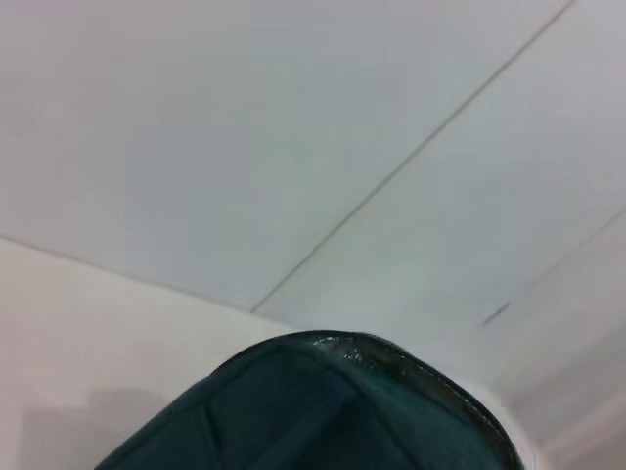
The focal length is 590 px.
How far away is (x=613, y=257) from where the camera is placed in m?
0.85

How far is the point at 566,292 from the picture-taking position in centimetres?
88.6

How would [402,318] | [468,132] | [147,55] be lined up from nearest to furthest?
1. [147,55]
2. [468,132]
3. [402,318]

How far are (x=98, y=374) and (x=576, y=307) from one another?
2.513ft

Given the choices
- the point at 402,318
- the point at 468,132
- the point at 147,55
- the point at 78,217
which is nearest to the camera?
the point at 147,55

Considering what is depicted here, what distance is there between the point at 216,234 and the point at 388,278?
0.24 meters

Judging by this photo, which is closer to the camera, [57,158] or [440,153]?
[57,158]

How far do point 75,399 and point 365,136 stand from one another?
303 mm

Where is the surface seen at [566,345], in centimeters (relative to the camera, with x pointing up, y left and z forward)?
(-18.6, -44.9, 104.0)

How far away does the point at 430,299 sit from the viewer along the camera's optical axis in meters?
0.76

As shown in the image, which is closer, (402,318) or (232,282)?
(232,282)

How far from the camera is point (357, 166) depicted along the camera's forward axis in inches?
21.09

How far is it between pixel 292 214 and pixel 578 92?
29.3 centimetres

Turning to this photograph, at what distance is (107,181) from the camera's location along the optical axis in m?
0.45

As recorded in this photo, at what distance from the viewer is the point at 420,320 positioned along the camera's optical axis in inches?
31.23

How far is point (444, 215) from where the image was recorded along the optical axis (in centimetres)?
63.7

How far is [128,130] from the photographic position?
426mm

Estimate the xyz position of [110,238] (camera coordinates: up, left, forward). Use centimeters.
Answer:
(-0.1, 16.3, 49.5)

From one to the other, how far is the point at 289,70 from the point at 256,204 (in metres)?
0.13

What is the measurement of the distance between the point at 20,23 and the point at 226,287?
0.31 metres

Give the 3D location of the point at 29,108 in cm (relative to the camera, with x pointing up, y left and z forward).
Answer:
(8.4, 17.9, 39.0)

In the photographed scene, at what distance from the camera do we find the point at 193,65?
1.333 ft

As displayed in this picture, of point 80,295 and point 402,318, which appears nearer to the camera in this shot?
point 80,295
